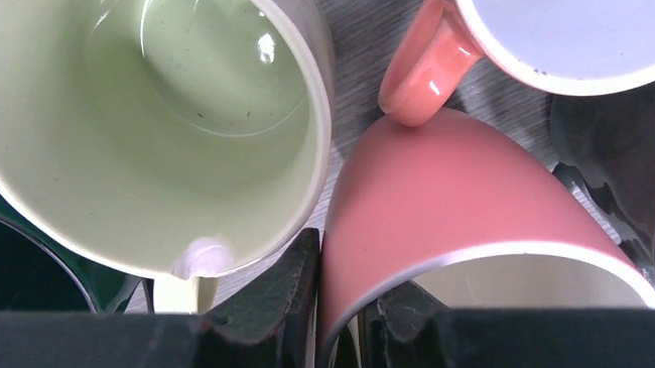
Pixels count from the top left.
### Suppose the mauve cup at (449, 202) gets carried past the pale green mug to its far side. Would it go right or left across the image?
left

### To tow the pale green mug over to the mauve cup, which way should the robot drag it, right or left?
right

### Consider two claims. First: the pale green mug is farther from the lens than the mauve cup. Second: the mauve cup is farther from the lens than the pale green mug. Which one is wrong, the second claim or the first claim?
the second claim

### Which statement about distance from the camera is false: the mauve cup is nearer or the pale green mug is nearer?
the pale green mug is nearer

